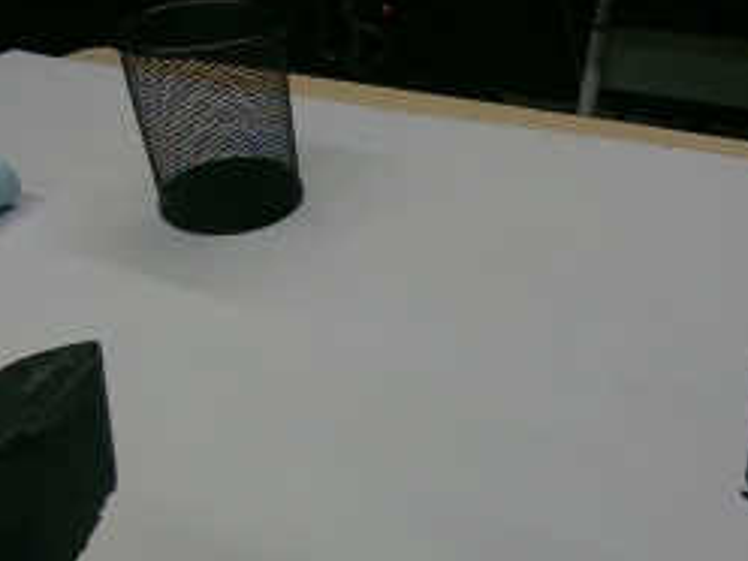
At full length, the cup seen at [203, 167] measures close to 12.8 centimetres.
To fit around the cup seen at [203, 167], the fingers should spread 7.5 centimetres.
